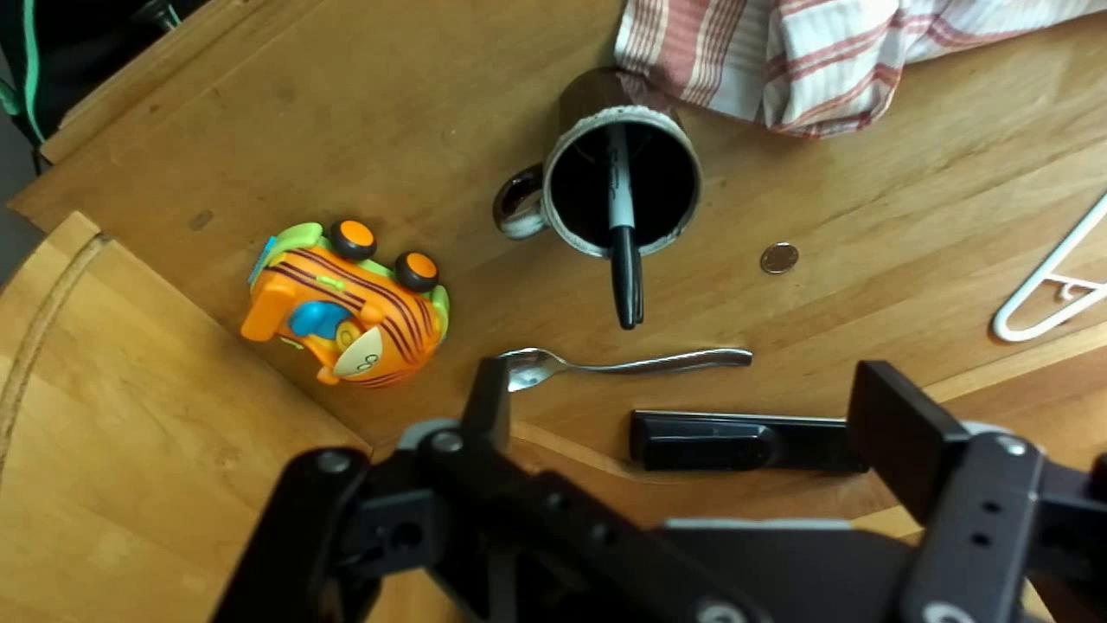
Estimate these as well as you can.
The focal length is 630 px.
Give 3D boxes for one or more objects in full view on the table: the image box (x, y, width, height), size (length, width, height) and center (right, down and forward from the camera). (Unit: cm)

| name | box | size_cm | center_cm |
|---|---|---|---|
| brown ceramic mug | [493, 68, 208, 189] | [9.3, 7.4, 8.7] | [2.1, -8.4, 32.6] |
| orange toy car | [240, 220, 209, 168] | [11.3, 8.4, 6.7] | [-12.6, -0.6, 39.6] |

